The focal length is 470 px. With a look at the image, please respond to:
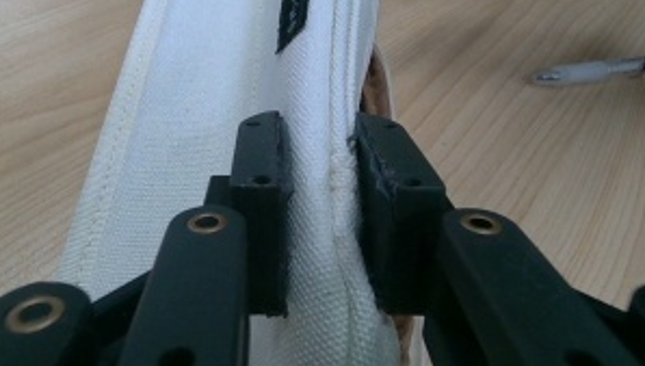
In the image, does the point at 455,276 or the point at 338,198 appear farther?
the point at 338,198

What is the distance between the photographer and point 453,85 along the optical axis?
25.5 centimetres

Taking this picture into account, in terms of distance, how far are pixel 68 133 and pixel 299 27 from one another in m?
0.108

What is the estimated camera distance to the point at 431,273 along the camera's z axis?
0.084 metres

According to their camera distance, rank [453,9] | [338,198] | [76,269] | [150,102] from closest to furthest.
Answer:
[338,198] → [76,269] → [150,102] → [453,9]

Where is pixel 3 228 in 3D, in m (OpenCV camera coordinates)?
(-0.111, 0.016, 0.155)

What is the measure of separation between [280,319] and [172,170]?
0.097 m

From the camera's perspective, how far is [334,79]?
11.8cm

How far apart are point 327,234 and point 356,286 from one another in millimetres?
11

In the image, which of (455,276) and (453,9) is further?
(453,9)

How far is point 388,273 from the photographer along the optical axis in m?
0.087

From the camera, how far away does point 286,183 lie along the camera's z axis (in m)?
0.093

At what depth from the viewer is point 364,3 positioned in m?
0.136

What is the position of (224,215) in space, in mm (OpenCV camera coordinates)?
(-16, 5, 77)

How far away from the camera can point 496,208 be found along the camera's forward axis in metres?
0.220

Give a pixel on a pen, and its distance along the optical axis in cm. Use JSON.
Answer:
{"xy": [613, 68], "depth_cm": 29.1}

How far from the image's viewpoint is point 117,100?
0.185m

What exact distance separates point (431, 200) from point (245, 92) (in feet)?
0.417
